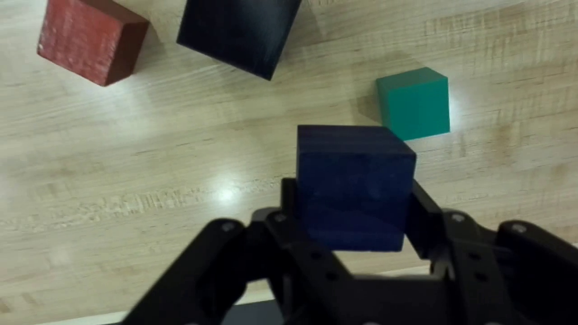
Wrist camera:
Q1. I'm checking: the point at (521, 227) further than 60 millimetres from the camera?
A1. Yes.

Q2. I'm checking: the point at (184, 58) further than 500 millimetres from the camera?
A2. No.

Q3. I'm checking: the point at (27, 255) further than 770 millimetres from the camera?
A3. No.

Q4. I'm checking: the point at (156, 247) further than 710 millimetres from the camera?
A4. No.

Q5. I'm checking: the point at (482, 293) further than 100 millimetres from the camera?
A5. No.

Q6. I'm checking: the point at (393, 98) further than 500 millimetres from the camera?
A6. No.

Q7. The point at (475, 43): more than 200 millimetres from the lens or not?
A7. Yes.

